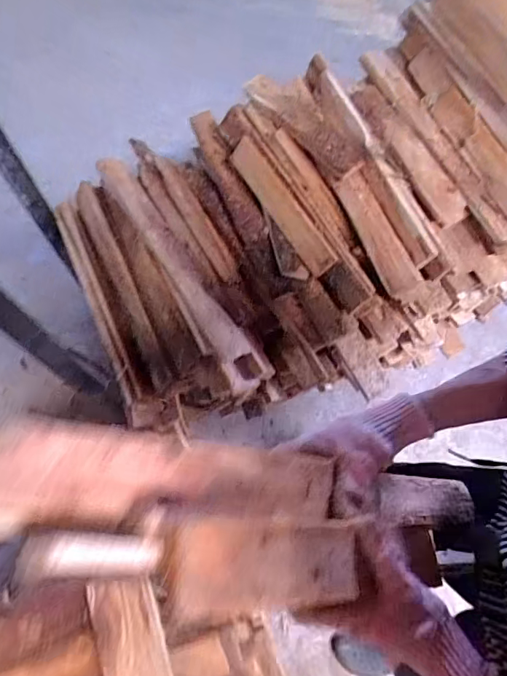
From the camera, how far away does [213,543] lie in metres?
0.30

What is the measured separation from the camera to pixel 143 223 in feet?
2.95

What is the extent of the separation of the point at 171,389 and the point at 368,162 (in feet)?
1.83

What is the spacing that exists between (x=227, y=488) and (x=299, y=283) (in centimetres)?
54.3

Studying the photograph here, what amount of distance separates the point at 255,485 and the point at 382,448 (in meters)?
0.13

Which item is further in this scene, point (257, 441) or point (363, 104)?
point (257, 441)

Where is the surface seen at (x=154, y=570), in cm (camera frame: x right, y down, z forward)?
(-6.0, 14.1, 27.9)

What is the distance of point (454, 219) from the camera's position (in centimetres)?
83.2

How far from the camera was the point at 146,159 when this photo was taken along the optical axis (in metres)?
0.96

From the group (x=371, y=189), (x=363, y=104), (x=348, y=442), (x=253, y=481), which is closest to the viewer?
(x=253, y=481)

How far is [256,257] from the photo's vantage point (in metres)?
0.89

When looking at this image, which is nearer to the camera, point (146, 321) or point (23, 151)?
point (146, 321)

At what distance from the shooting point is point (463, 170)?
835 mm

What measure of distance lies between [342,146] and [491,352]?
83.2cm

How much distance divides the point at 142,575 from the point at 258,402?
82.7 centimetres

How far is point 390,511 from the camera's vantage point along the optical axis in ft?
1.54

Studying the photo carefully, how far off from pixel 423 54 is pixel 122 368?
34.58 inches

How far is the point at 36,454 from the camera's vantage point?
0.31 metres

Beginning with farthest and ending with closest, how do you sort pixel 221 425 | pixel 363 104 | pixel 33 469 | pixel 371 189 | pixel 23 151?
pixel 23 151 > pixel 221 425 > pixel 363 104 > pixel 371 189 > pixel 33 469

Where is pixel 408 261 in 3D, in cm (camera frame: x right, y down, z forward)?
(27.3, -13.4, 81.1)

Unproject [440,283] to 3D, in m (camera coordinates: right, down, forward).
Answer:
(0.337, -0.098, 0.828)

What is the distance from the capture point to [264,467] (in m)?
0.39

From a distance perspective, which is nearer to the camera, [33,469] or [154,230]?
[33,469]
